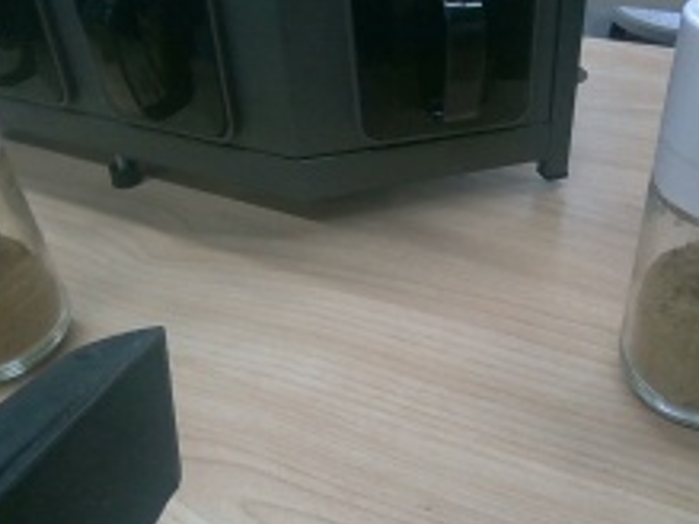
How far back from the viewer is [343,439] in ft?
0.67

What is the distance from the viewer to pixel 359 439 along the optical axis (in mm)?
202

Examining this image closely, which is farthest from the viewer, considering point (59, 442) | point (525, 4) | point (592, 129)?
point (592, 129)

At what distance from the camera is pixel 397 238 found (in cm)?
29.0

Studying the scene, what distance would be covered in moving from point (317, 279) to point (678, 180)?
146mm

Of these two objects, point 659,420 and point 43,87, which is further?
point 43,87

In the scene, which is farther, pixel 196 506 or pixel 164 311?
pixel 164 311

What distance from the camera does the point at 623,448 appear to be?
7.37 inches

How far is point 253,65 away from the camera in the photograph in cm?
26.1

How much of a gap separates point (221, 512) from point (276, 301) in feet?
0.30

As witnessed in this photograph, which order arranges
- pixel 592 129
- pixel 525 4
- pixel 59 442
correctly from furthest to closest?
pixel 592 129, pixel 525 4, pixel 59 442

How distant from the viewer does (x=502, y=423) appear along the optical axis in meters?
0.20

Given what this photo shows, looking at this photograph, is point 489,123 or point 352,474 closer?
point 352,474

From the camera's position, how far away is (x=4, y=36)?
0.33 meters

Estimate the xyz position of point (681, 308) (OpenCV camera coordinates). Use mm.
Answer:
(87, 12, 174)

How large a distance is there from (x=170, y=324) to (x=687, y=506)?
18.0 cm

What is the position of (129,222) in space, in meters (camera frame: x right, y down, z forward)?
(-0.096, -0.017, 0.321)

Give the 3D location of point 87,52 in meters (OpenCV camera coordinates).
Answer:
(-0.108, -0.087, 0.310)

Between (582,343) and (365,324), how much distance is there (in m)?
0.07

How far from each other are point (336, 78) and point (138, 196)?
5.11 inches

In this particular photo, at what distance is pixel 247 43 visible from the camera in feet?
0.85

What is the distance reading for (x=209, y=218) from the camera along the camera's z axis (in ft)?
1.04

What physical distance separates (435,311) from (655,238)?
0.09 m
